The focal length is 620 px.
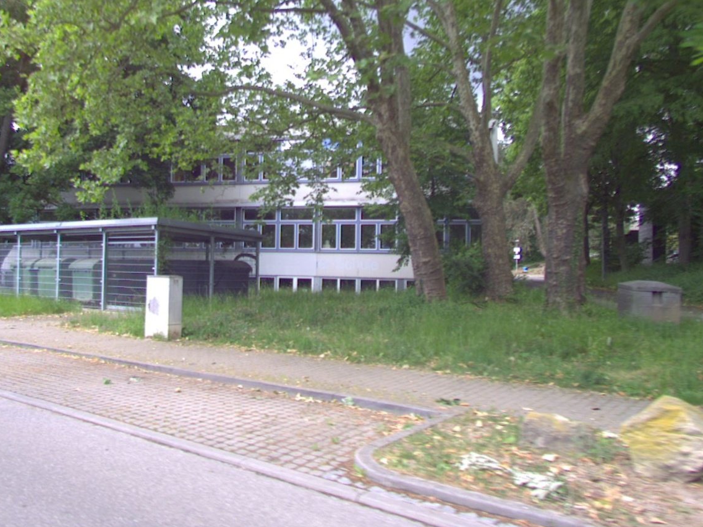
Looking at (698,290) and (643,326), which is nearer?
(643,326)

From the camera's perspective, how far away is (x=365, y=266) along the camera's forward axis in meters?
34.1

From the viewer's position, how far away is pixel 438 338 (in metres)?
9.82

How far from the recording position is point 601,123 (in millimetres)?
12209

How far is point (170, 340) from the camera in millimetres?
10302

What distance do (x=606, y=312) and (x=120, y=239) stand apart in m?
13.1

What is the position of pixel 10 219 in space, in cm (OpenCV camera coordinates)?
(-1344, -170, 2274)

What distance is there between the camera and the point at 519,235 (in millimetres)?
78445

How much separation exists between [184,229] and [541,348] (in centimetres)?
983

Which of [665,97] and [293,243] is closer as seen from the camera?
[665,97]

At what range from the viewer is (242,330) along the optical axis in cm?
1055

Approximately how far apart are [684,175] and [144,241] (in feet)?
62.5

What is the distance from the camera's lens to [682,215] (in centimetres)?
2583

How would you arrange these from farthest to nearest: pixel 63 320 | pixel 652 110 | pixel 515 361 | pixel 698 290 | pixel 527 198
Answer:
pixel 527 198, pixel 698 290, pixel 652 110, pixel 63 320, pixel 515 361

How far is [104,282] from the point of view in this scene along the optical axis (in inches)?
642

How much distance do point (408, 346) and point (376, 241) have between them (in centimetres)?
2458

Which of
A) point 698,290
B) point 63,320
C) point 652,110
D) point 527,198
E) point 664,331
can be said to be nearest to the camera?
point 664,331

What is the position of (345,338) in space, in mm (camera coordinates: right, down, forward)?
(-127, 1207, 10342)

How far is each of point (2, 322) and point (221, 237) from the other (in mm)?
6167

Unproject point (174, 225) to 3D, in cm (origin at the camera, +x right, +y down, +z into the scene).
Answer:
(-469, -97, 1581)

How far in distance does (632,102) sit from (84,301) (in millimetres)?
19643

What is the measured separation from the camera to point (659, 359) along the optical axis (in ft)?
26.6

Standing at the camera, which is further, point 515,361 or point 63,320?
point 63,320
